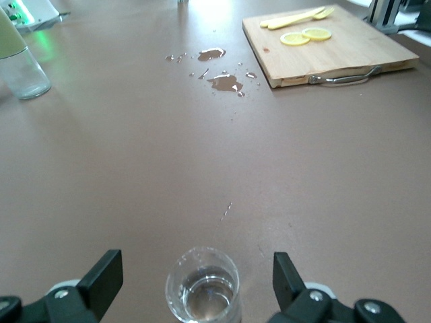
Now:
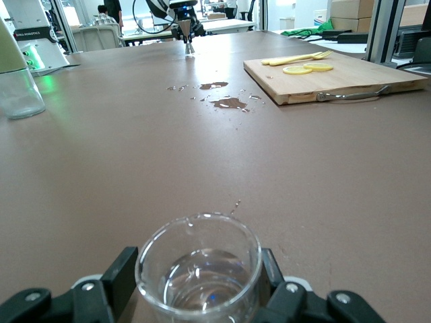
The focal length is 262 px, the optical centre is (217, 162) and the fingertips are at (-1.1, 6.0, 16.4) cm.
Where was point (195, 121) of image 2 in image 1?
[194, 108]
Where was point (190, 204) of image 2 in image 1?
[188, 204]
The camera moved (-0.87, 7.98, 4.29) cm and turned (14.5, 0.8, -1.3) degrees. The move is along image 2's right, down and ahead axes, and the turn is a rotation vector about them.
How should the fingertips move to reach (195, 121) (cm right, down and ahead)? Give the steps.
Match in image 1: (194, 108)
Lens distortion: small
Corrected for the turn = (194, 108) rotated by (-14.5, -0.8, 1.3) degrees = (191, 174)
Shift in y = 174 - 121 = 53 px
Pixels from centre = 174 - 162 = 12 px
Depth = (focal length * move down - pixels from centre * move ahead) / shift = (262 * 7.98 - 12 * 4.29) / 53 = (2090.76 - 51.48) / 53 = 2039.28 / 53 = 38.5 cm
Right of the camera = (x - centre x) * depth / focal length = (195 - 217) * 38.5 / 262 = -3.2 cm
Down from the camera = (y - centre y) * depth / focal length = (121 - 162) * 38.5 / 262 = -6.0 cm
Offset = (right, down, depth) - fingertips = (-3.2, -6.0, 38.5) - (-1.1, 6.0, 16.4) = (-2.1, -12.0, 22.1) cm
If I closed now, would that point be between the fingertips? no
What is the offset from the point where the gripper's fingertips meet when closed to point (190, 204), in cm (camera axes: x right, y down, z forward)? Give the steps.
Match in image 1: (188, 204)
Lens distortion: small
Corrected for the turn = (188, 204) rotated by (-14.5, -0.8, 1.3) degrees = (180, 276)
Shift in y = 276 - 204 = 72 px
Pixels from centre = 276 - 162 = 114 px
Depth = (focal length * move down - pixels from centre * move ahead) / shift = (262 * 7.98 - 114 * 4.29) / 72 = (2090.76 - 489.06) / 72 = 1601.7 / 72 = 22.2 cm
Right of the camera = (x - centre x) * depth / focal length = (190 - 217) * 22.2 / 262 = -2.3 cm
Down from the camera = (y - centre y) * depth / focal length = (204 - 162) * 22.2 / 262 = 3.6 cm
Offset = (right, down, depth) - fingertips = (-2.3, 3.6, 22.2) - (-1.1, 6.0, 16.4) = (-1.2, -2.4, 5.8) cm
If I closed now, would that point be between the fingertips? no
